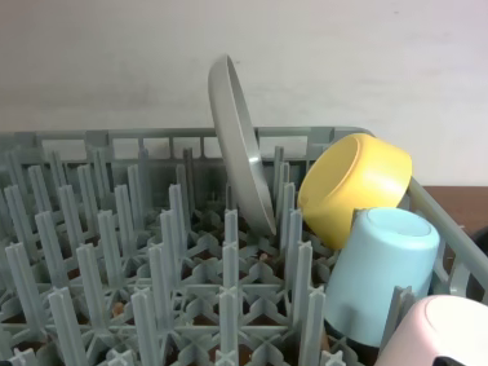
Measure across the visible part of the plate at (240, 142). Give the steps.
Real size ≈ 16.2 cm
Edge pixels: (217, 60), (261, 233)
Size in the image = √((261 − 217)² + (233 − 60)²) = 179 px
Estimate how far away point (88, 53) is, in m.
0.564
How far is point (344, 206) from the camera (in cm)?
37.1
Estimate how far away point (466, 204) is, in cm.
55.2
